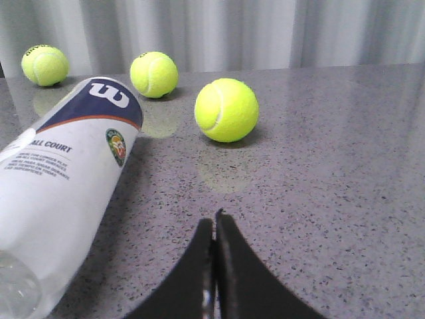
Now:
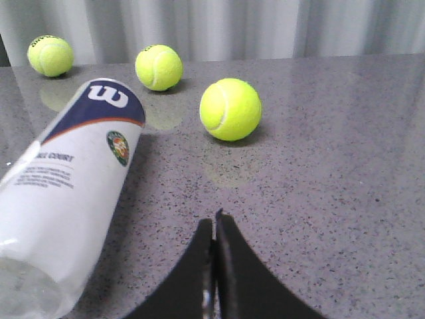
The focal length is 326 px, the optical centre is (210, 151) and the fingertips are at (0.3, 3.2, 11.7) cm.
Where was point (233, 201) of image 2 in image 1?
[229, 199]
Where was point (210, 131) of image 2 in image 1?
[205, 132]
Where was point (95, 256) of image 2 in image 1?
[83, 253]
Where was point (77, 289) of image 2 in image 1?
[60, 289]
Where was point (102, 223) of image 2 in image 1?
[94, 219]
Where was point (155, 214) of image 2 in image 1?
[145, 213]
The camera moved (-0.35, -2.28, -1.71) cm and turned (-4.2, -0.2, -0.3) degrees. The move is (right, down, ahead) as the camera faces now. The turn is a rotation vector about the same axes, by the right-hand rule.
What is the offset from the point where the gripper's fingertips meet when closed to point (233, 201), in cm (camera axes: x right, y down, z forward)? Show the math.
Match in image 1: (229, 199)
Lens distortion: small
Without the rotation = (229, 199) rotated by (4.2, 0.2, 0.3) degrees = (230, 175)
Disparity in y = 175 - 201 = -26 px
Pixels from centre = 175 - 151 = 24 px
Depth = (focal length × move down - pixels from centre × move ahead) / disparity = (326 × (-2.28) - 24 × (-1.71)) / (-26) = (-743.28 - (-41.04)) / (-26) = -702.24 / (-26) = 27.0 cm
Right of the camera = (x - centre x) × depth / focal length = (233 - 210) × 27.0 / 326 = 1.9 cm
Down from the camera = (y - centre y) × depth / focal length = (201 - 151) × 27.0 / 326 = 4.1 cm
From the fingertips = (right, down, depth) - fingertips = (1.9, 4.1, 27.0) - (0.3, 3.2, 11.7) = (1.6, 0.9, 15.3) cm
Would closing now pinch that exact spot? no
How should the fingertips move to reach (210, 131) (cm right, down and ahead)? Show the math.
Match in image 1: (205, 132)
Lens distortion: small
Without the rotation = (205, 132) rotated by (4.2, 0.2, 0.3) degrees = (206, 108)
Disparity in y = 108 - 131 = -23 px
Pixels from centre = 108 - 151 = -43 px
Depth = (focal length × move down - pixels from centre × move ahead) / disparity = (326 × (-2.28) - (-43) × (-1.71)) / (-23) = (-743.28 - 73.53) / (-23) = -816.81 / (-23) = 35.5 cm
Right of the camera = (x - centre x) × depth / focal length = (210 - 210) × 35.5 / 326 = 0.0 cm
Down from the camera = (y - centre y) × depth / focal length = (131 - 151) × 35.5 / 326 = -2.2 cm
From the fingertips = (right, down, depth) - fingertips = (0.0, -2.2, 35.5) - (0.3, 3.2, 11.7) = (-0.3, -5.4, 23.8) cm
Would closing now pinch that exact spot? no
